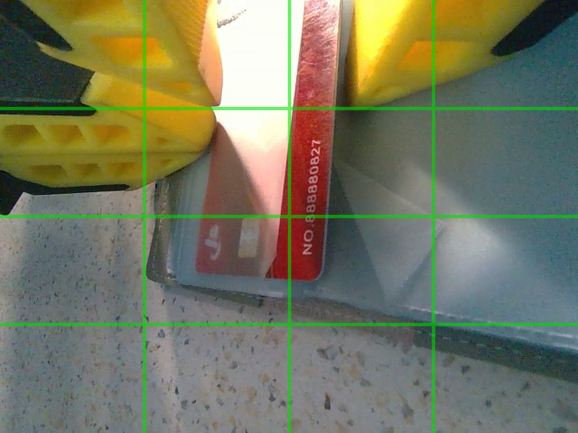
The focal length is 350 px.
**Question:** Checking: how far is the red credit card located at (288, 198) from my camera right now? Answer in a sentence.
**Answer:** The distance between the lens and the red credit card located at (288, 198) is 9.0 cm.

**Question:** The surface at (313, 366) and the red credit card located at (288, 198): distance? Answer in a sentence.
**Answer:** The real-world distance between the surface at (313, 366) and the red credit card located at (288, 198) is approximately 4.5 cm.

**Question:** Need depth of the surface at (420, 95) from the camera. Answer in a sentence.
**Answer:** The distance between the lens and the surface at (420, 95) is 8.4 cm.

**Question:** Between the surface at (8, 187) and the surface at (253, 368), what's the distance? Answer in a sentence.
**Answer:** The straight-line distance between the surface at (8, 187) and the surface at (253, 368) is 12.1 cm.

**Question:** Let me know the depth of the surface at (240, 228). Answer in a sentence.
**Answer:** The distance from the camera to the surface at (240, 228) is 9.8 cm.

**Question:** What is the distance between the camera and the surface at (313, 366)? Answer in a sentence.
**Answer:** The surface at (313, 366) has a depth from the camera of 9.2 cm.

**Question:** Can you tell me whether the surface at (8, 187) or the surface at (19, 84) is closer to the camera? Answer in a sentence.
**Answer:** In the depth comparison of the surface at (8, 187) and the surface at (19, 84), the closer one is the surface at (19, 84).

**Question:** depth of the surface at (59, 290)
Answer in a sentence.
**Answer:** Relative to the camera, the surface at (59, 290) sits at a depth of 18.7 cm.

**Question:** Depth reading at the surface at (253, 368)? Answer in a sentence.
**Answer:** Seen from the camera, the surface at (253, 368) lies at a depth of 10.4 cm.

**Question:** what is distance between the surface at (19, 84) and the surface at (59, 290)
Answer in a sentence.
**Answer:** In the real scene, the surface at (19, 84) and the surface at (59, 290) are separated by 13.6 cm, point to point.

